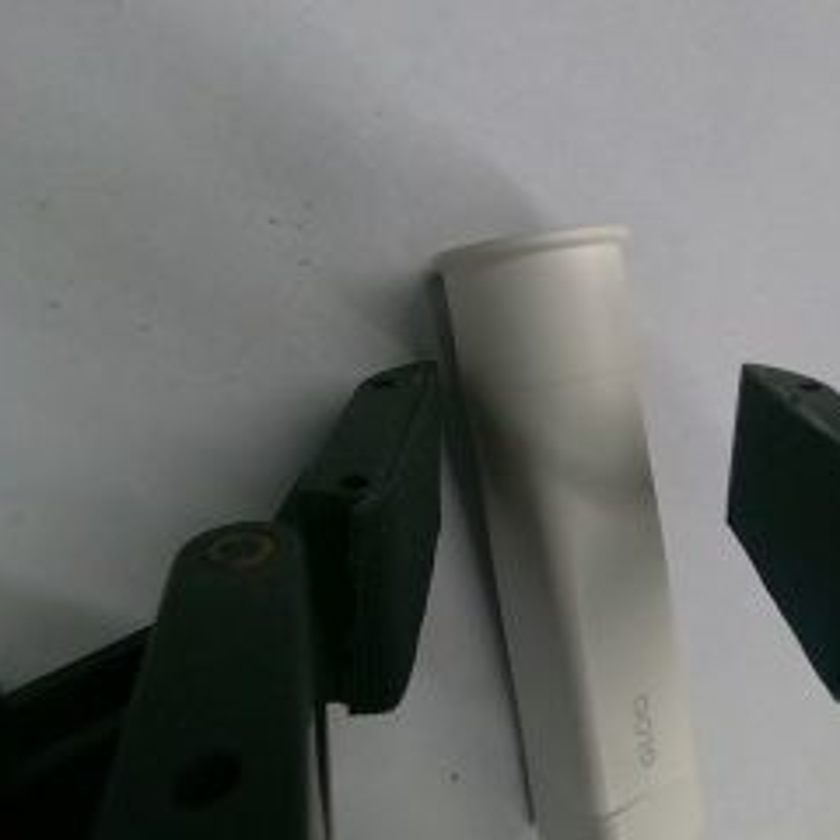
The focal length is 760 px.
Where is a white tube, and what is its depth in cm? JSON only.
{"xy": [537, 288], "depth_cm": 8.5}
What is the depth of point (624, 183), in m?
0.12
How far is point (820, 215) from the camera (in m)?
0.16
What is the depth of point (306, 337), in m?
0.09
